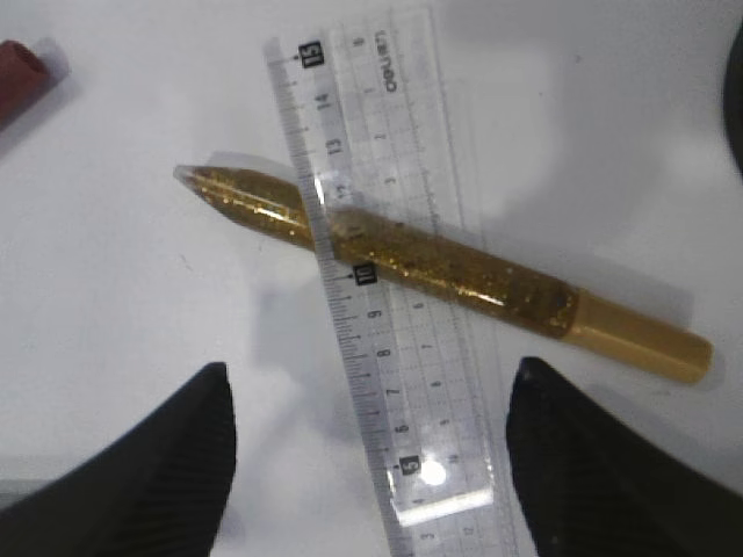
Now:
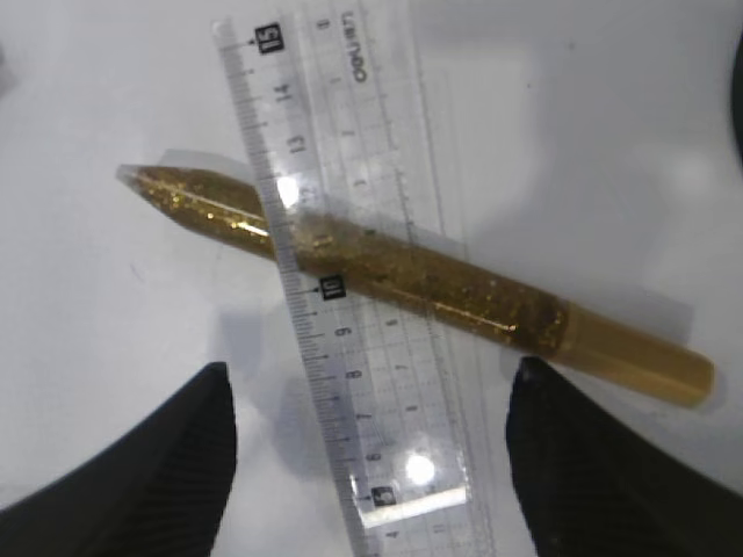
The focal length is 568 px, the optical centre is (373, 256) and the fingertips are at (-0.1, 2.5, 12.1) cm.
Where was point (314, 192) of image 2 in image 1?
[349, 188]
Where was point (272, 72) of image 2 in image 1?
[313, 83]
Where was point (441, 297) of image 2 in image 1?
[463, 283]
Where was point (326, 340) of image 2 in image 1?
[359, 322]
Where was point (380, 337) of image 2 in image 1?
[407, 319]
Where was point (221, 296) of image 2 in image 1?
[262, 283]
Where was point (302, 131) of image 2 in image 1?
[339, 135]
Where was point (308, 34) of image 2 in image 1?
[345, 50]
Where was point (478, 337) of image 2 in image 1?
[496, 319]
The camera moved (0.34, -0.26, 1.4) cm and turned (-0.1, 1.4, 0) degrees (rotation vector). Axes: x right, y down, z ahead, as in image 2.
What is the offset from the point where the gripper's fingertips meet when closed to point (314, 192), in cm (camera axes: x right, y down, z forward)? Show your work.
In image 1: (349, 188)
Lens distortion: small
Without the rotation = (349, 188) rotated by (0.1, -1.4, 0) degrees = (335, 187)
Disparity in x = 335 - 314 = 21 px
Pixels from centre = 335 - 373 = -38 px
Depth = (focal length * move right - pixels from centre * move ahead) / disparity = (568 * 0.34 - (-38) * 1.4) / 21 = (193.12 - (-53.2)) / 21 = 246.32 / 21 = 11.7 cm
Right of the camera = (x - centre x) * depth / focal length = (314 - 373) * 11.7 / 568 = -1.2 cm
Down from the camera = (y - centre y) * depth / focal length = (192 - 256) * 11.7 / 568 = -1.3 cm
From the fingertips = (right, down, depth) - fingertips = (-1.2, -1.3, 11.7) - (-0.1, 2.5, 12.1) = (-1.1, -3.8, -0.4) cm
Between the fingers? no
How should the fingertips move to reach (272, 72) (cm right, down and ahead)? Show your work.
In image 1: (313, 83)
Lens distortion: small
Without the rotation = (313, 83) rotated by (0.1, -1.4, 0) degrees = (299, 81)
Disparity in x = 299 - 272 = 27 px
Pixels from centre = 299 - 373 = -74 px
Depth = (focal length * move right - pixels from centre * move ahead) / disparity = (568 * 0.34 - (-74) * 1.4) / 27 = (193.12 - (-103.6)) / 27 = 296.72 / 27 = 11.0 cm
Right of the camera = (x - centre x) * depth / focal length = (272 - 373) * 11.0 / 568 = -2.0 cm
Down from the camera = (y - centre y) * depth / focal length = (72 - 256) * 11.0 / 568 = -3.6 cm
From the fingertips = (right, down, depth) - fingertips = (-2.0, -3.6, 11.0) - (-0.1, 2.5, 12.1) = (-1.9, -6.1, -1.1) cm
Between the fingers? no
